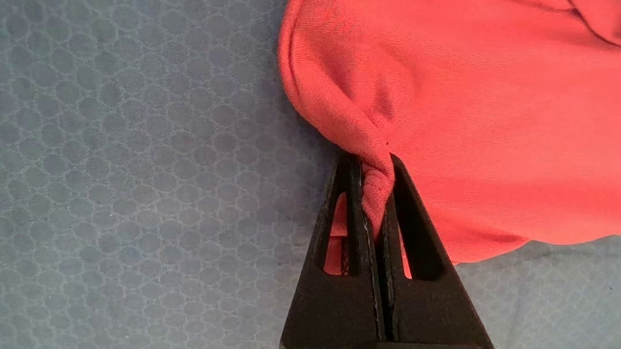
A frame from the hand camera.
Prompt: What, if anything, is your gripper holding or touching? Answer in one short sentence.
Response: The gripper is pinching a bunched-up part of a red cloth.

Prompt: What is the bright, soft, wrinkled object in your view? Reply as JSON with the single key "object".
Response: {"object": "cloth"}

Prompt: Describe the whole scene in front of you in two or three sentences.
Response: A black two-fingered gripper reaches in from the bottom of the view and pinches a fold of red fabric. The fabric spreads out to the right over a grey-blue surface with a repeating rounded pattern. The left side of the surface is bare.

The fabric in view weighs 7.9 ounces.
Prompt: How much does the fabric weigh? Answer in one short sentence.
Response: The fabric weighs 7.9 ounces.

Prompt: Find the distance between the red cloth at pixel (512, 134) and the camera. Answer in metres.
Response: Around 0.148 m

